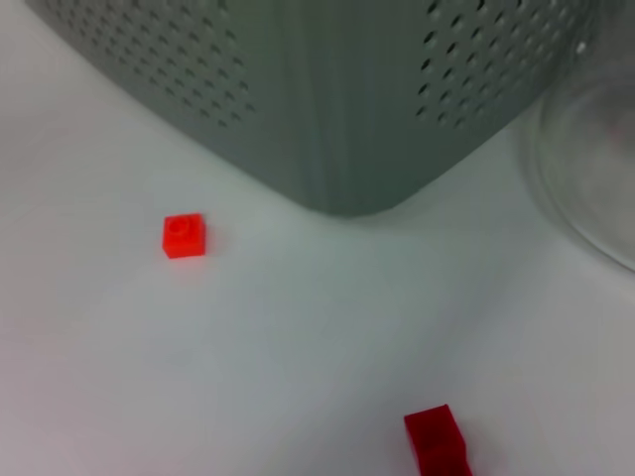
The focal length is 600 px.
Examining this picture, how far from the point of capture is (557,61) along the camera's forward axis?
0.253 meters

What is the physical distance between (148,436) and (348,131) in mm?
129

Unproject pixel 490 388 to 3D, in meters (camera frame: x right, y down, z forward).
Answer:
(0.059, 0.052, 0.213)

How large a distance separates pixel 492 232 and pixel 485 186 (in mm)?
24

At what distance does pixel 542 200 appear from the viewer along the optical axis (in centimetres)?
25.3

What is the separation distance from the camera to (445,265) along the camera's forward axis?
0.791 feet

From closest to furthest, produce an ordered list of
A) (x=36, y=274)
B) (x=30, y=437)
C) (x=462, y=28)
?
1. (x=462, y=28)
2. (x=30, y=437)
3. (x=36, y=274)

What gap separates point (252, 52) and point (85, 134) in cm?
15.4

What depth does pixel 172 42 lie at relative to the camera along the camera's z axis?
21.6cm

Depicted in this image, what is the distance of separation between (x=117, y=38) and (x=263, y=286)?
0.389 ft

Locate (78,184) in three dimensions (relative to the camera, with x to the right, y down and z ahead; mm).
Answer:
(-115, -27, 285)

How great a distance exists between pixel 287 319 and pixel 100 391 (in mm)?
74

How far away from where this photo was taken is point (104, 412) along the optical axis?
22.3 cm

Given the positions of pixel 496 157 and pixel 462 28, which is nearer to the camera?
pixel 462 28

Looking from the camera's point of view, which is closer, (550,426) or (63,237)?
(550,426)

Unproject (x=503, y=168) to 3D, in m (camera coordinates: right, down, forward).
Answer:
(0.079, -0.032, 0.264)

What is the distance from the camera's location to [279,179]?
250 mm

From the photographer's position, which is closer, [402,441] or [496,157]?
[402,441]

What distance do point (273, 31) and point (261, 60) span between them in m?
0.015

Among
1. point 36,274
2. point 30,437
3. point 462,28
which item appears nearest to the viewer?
point 462,28

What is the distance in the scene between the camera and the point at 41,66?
13.18 inches

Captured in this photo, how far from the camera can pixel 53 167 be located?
29.4 cm

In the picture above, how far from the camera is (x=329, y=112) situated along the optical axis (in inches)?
7.51
